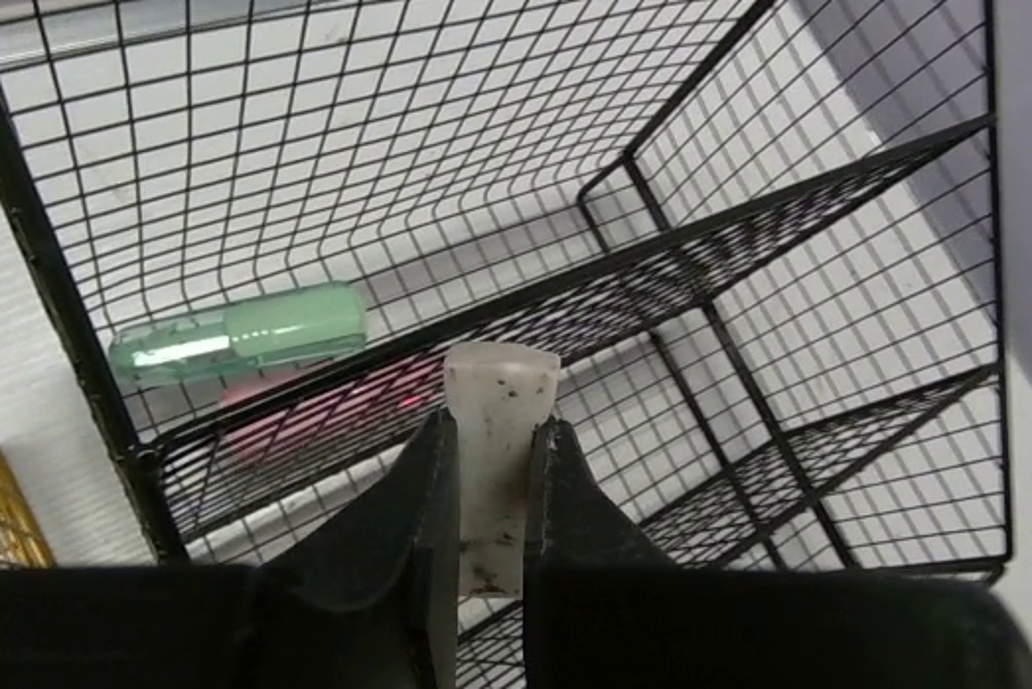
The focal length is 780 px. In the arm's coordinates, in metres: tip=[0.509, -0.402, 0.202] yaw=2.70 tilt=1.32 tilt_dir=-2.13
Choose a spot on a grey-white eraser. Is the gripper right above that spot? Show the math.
Grey-white eraser: pixel (502, 380)
Spot straight below the gripper: (503, 436)
Offset right in the image ≈ -0.004 m
Offset up in the image ≈ 0.007 m
Image right, in the arm's axes = (cos(yaw), sin(yaw)) = (cos(2.70), sin(2.70)) = (-0.904, 0.427)
Image up, in the arm's axes = (-sin(yaw), cos(yaw)) = (-0.427, -0.904)
Move = offset right × image right + offset up × image up = -0.004 × (-0.904, 0.427) + 0.007 × (-0.427, -0.904) = (0.001, -0.008) m
Goal = tip + move = (0.509, -0.402) + (0.001, -0.008) = (0.510, -0.410) m
Length of the move = √(0.001² + (-0.008)²) = 0.008 m
Lined up (within 0.02 m)? 0.008 < 0.02, so yes
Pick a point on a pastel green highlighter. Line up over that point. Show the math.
Pastel green highlighter: pixel (241, 338)
Spot straight below the gripper: (503, 436)
Offset right in the image ≈ -0.044 m
Offset up in the image ≈ 0.077 m
Image right, in the arm's axes = (cos(yaw), sin(yaw)) = (cos(2.70), sin(2.70)) = (-0.904, 0.427)
Image up, in the arm's axes = (-sin(yaw), cos(yaw)) = (-0.427, -0.904)
Move = offset right × image right + offset up × image up = -0.044 × (-0.904, 0.427) + 0.077 × (-0.427, -0.904) = (0.007, -0.088) m
Goal = tip + move = (0.509, -0.402) + (0.007, -0.088) = (0.516, -0.490) m
Length of the move = √(0.007² + (-0.088)²) = 0.088 m
Lined up before the move (within 0.02 m)? 0.088 ≥ 0.02, so no
